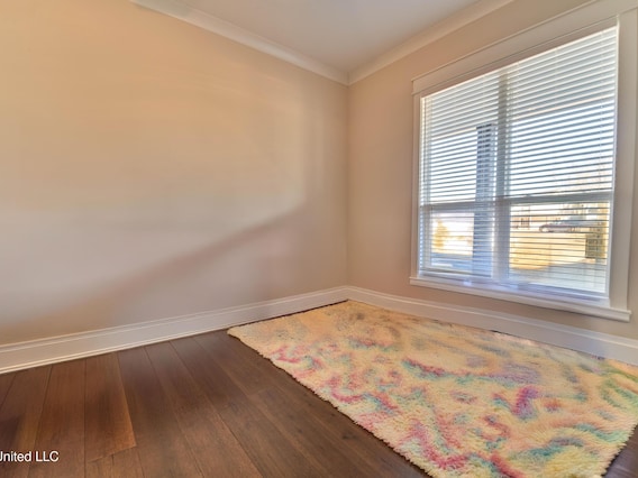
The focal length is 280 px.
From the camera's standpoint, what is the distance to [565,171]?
1.93 metres

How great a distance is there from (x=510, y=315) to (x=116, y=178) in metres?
3.16

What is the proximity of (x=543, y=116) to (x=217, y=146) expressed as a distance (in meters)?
2.54

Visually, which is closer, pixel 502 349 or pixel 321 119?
pixel 502 349

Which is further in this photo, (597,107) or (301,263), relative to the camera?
(301,263)

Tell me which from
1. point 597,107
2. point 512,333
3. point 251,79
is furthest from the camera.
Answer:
point 251,79

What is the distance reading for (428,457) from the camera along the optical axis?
1.08 meters

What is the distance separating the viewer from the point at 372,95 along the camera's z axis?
313 cm

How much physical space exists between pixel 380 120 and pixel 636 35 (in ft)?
6.10

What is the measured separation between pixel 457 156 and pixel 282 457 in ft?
8.30

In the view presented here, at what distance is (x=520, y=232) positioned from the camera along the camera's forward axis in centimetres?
215

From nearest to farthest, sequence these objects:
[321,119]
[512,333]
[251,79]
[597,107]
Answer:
1. [597,107]
2. [512,333]
3. [251,79]
4. [321,119]

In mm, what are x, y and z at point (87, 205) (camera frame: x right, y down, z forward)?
(-1602, -230, 1964)

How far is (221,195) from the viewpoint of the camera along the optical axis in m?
2.51

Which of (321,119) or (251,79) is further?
(321,119)

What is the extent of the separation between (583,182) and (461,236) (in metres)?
0.89

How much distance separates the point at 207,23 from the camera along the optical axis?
2368 mm

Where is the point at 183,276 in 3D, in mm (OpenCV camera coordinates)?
(-1119, 310, 2346)

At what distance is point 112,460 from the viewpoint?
1.09m

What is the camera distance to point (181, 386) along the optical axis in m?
1.61

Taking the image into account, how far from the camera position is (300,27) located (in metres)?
2.50

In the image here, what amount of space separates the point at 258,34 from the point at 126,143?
154 centimetres

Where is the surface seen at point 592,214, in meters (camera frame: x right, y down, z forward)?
(1.80, -0.16, 1.84)
